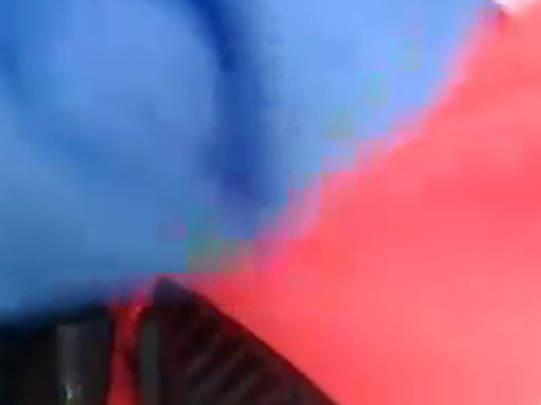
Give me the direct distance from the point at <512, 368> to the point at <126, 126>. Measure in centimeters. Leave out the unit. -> 9
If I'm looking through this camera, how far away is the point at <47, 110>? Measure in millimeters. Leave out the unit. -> 66
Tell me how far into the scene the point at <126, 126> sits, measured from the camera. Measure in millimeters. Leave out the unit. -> 69
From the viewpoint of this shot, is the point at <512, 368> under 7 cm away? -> No.
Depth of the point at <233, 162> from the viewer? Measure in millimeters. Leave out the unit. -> 73
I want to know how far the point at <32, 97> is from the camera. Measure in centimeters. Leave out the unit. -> 7
